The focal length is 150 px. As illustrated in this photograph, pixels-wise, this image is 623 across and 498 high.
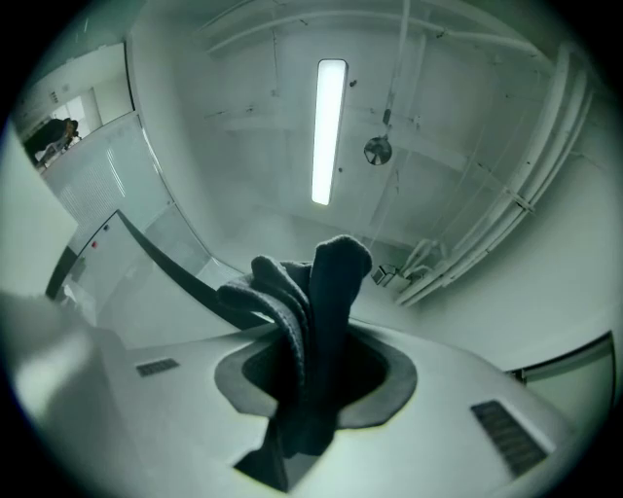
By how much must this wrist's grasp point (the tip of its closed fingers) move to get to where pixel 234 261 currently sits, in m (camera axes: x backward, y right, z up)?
(-2.335, -1.481, -0.153)

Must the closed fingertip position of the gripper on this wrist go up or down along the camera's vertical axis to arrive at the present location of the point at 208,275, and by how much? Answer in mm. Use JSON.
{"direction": "down", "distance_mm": 411}

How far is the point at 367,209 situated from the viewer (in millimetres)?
2127

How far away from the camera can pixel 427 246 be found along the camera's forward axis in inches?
60.23

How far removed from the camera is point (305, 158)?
6.167ft

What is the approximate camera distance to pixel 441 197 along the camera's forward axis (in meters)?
1.484

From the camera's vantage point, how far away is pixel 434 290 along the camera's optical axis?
1.797m

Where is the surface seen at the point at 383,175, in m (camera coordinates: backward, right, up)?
(-1.671, 0.846, 0.950)

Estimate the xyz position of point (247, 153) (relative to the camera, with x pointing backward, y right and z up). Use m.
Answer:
(-2.087, -1.163, 1.631)

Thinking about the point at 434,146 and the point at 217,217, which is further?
the point at 217,217

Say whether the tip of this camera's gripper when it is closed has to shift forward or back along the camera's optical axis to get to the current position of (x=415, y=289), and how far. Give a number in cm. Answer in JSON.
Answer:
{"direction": "forward", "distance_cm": 156.2}

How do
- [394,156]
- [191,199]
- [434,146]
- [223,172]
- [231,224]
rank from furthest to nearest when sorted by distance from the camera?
[231,224], [223,172], [191,199], [394,156], [434,146]

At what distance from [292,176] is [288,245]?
1172 millimetres

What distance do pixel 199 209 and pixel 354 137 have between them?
8.067 ft

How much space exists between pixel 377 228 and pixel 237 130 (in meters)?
2.790

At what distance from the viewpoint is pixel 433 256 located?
154.2 centimetres

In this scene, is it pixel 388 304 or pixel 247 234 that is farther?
pixel 247 234

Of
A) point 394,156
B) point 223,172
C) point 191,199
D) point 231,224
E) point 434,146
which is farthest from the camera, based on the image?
point 231,224

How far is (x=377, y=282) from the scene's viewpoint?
2292 mm

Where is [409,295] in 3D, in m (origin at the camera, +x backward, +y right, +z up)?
(-1.795, 1.279, -0.629)

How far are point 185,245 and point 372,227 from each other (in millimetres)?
3050

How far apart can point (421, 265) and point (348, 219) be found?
1.313 metres

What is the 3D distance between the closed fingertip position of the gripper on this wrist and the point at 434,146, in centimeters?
189.7

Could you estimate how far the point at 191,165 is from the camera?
1532 millimetres

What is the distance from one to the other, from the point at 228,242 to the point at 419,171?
10.875 feet

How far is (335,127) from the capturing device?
861mm
